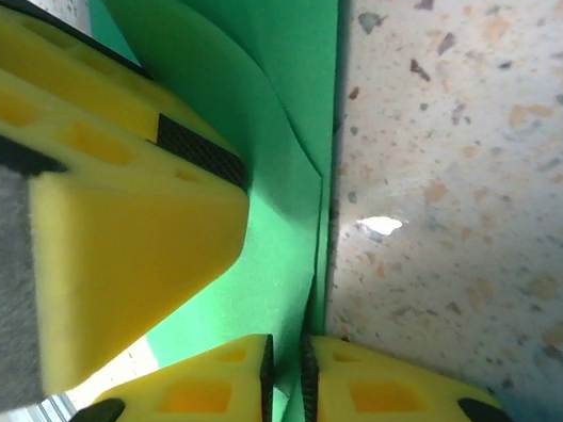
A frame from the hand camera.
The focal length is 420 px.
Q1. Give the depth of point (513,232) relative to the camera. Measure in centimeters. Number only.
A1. 6.0

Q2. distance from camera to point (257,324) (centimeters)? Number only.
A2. 10.3

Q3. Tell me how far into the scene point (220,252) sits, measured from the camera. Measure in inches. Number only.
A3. 3.0

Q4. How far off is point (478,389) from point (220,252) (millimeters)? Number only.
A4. 49

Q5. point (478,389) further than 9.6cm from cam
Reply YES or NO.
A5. NO.

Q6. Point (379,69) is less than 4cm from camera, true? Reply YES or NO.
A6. NO.

